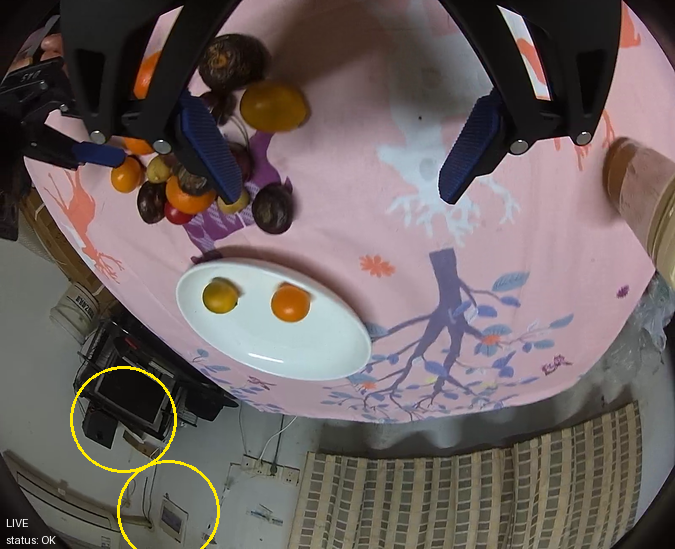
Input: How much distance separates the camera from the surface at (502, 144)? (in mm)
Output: 66 mm
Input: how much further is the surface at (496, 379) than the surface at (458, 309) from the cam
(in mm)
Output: 105 mm
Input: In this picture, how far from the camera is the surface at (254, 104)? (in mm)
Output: 123 mm
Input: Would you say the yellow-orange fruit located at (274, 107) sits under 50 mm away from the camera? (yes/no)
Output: no
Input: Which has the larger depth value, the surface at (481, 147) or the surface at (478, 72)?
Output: the surface at (478, 72)
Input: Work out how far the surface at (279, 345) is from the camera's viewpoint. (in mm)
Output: 375 mm
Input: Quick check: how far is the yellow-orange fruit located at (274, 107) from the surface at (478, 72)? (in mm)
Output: 129 mm
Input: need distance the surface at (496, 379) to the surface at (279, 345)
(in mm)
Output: 374 mm
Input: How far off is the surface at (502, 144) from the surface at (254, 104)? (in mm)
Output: 131 mm
